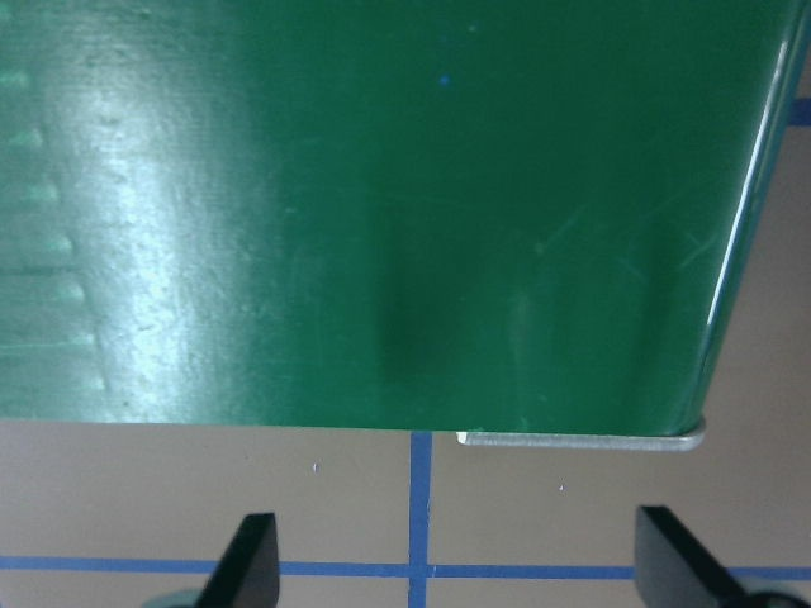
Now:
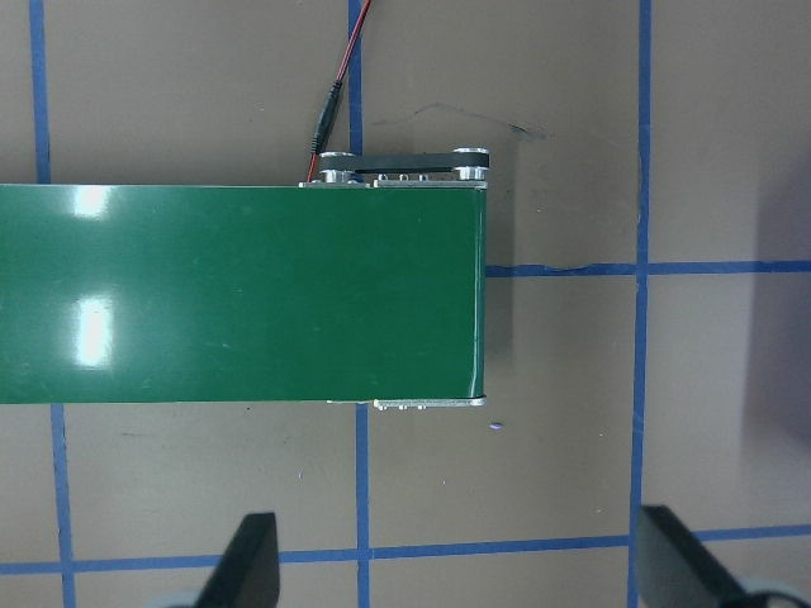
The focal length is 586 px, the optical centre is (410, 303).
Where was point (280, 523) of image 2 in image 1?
[283, 526]
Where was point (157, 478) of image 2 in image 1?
[81, 460]
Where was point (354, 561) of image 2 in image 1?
[403, 579]
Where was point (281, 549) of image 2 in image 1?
[288, 557]
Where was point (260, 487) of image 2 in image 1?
[250, 480]
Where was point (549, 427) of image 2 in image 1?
[768, 417]
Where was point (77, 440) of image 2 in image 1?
out of view
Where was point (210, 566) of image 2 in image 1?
[186, 572]
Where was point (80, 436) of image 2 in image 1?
out of view
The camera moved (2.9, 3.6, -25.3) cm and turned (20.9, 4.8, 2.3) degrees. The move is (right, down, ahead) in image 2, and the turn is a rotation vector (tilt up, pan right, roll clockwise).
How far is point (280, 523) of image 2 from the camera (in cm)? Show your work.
Same point in image 1: (283, 526)
Lens distortion: small
Without the rotation = (283, 526) rotated by (-20.9, -4.8, -2.3) degrees = (206, 845)
Parallax in y = 845 - 523 = 322 px
Pixels from centre = 845 - 303 = 542 px
Depth = (focal length × move down - pixels from centre × move ahead) / parallax = (586 × 3.6 - 542 × (-25.3)) / 322 = (2109.6 - (-13712.6)) / 322 = 15822.2 / 322 = 49.1 cm
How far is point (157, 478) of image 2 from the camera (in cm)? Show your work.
Same point in image 1: (81, 460)
Lens distortion: small
Without the rotation = (81, 460) rotated by (-20.9, -4.8, -2.3) degrees = (-52, 766)
Parallax in y = 766 - 478 = 288 px
Pixels from centre = 766 - 303 = 463 px
Depth = (focal length × move down - pixels from centre × move ahead) / parallax = (586 × 3.6 - 463 × (-25.3)) / 288 = (2109.6 - (-11713.9)) / 288 = 13823.5 / 288 = 48.0 cm
